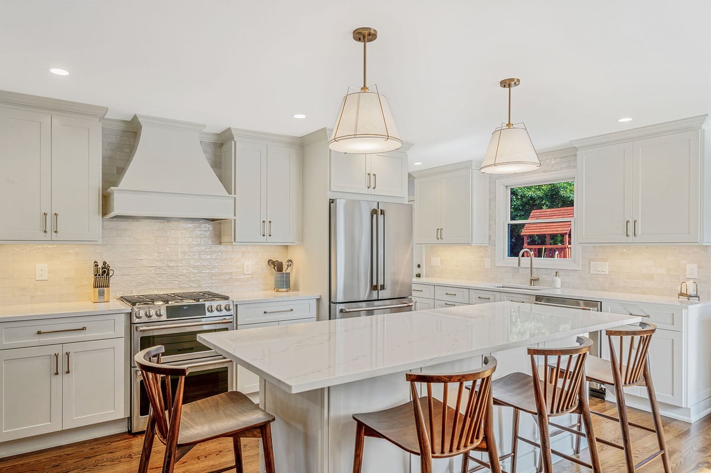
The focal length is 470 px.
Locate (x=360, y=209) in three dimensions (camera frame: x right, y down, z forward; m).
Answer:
(0.04, -0.24, 4.14)

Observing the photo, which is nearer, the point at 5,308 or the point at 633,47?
the point at 633,47

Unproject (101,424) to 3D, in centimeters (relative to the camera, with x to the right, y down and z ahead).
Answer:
(-175, 129, 322)

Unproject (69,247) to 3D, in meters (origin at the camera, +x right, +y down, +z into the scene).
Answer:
(-2.18, 0.09, 3.57)

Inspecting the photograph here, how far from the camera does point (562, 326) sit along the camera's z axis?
8.04 feet

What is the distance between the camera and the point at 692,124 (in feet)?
11.6

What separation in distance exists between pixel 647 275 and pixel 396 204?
7.53 ft

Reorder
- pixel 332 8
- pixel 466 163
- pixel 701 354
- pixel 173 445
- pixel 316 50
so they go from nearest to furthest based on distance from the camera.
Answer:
pixel 173 445 < pixel 332 8 < pixel 316 50 < pixel 701 354 < pixel 466 163

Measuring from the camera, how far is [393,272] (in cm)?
433

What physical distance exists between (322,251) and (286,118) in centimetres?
117

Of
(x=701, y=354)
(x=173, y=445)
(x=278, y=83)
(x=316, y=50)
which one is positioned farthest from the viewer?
(x=701, y=354)

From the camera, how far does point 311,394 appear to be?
1.85 m

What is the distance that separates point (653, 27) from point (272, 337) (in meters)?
2.24

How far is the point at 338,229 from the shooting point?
4.00 meters

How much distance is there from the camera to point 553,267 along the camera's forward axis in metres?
4.81

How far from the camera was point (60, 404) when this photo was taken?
3.02m

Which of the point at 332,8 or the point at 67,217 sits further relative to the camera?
the point at 67,217

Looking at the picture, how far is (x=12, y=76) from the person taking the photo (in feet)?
8.99

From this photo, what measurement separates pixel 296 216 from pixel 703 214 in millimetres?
3267

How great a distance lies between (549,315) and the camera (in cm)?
281

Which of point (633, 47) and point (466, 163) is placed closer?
point (633, 47)

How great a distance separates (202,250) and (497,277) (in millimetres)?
3227

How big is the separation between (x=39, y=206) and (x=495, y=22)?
3.08 meters
